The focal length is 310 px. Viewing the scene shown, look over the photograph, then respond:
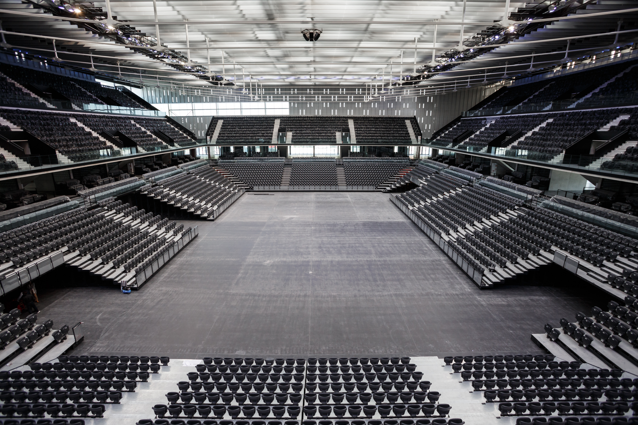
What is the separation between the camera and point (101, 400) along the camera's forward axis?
786 cm

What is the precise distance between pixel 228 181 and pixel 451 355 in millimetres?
29362

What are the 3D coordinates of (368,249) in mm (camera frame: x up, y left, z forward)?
(-2208, -2900, 18578)

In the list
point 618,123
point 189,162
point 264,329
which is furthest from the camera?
point 189,162

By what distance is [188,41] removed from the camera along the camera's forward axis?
58.0 feet

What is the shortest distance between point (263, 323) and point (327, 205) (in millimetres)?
18152

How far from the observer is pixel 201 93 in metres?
36.4

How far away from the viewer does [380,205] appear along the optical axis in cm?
2911

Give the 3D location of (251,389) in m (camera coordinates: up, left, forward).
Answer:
(-4.68, 1.79, 8.29)

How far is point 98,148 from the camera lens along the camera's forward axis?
896 inches

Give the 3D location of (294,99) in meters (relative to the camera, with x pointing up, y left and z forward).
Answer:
(15.51, 3.39, 42.94)

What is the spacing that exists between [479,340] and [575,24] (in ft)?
51.3

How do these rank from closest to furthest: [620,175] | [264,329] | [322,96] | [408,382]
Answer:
1. [408,382]
2. [264,329]
3. [620,175]
4. [322,96]

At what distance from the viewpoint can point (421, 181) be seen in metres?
31.3

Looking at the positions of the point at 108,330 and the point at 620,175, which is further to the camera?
the point at 620,175

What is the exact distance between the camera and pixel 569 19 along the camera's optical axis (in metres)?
14.6

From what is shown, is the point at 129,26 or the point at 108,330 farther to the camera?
the point at 129,26

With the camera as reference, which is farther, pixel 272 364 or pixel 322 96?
pixel 322 96

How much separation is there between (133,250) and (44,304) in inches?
171

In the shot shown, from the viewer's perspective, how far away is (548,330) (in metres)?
10.8

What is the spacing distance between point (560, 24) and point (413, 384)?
17683 mm

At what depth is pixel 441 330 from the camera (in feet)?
37.0

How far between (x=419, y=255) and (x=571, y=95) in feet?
74.1
